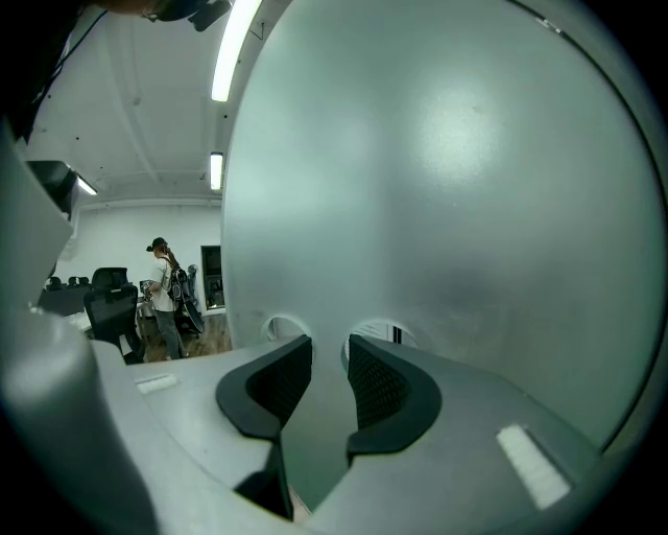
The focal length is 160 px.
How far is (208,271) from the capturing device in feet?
10.473

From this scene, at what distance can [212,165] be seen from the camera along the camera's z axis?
1887mm
